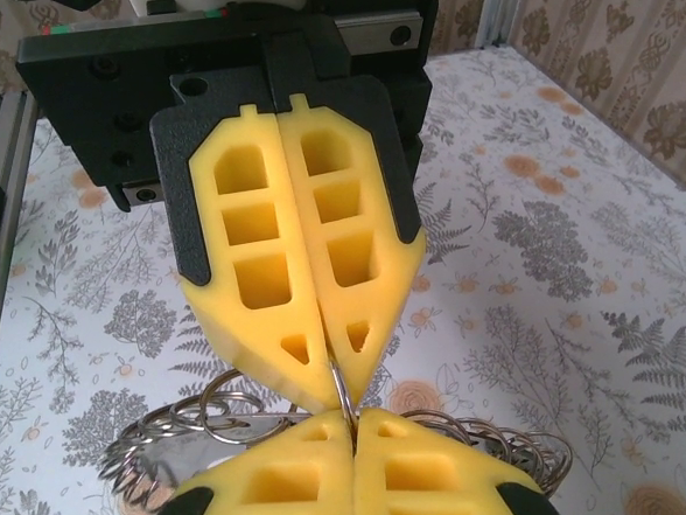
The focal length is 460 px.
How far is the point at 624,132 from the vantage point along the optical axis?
60.8 centimetres

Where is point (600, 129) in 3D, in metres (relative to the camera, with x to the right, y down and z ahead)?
(0.335, -0.167, 0.585)

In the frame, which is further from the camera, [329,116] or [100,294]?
[100,294]

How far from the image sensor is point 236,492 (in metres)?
0.063

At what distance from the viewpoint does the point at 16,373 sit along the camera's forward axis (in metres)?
0.360

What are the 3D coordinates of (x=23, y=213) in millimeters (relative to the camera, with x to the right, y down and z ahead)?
(-335, -47, 476)

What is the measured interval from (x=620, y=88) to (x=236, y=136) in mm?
670

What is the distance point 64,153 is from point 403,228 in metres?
0.577

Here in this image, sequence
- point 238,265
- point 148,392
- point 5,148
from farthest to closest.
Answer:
point 5,148, point 148,392, point 238,265

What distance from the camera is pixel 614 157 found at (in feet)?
1.791

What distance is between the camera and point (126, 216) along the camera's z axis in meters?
0.475

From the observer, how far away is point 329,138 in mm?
102

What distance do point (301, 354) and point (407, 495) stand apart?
3.9cm

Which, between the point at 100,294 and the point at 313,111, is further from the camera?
the point at 100,294

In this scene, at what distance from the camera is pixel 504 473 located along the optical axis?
0.213 feet

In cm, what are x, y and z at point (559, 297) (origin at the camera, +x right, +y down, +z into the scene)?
(19.7, 3.6, 41.0)

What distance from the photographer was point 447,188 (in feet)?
1.659

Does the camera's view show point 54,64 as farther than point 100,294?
No

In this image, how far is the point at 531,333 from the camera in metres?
0.386

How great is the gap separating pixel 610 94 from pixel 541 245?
0.318 metres

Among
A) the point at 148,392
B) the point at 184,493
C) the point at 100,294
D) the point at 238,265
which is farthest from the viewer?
the point at 100,294

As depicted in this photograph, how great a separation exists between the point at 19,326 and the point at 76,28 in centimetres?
37.1

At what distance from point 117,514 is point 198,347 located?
0.126 metres
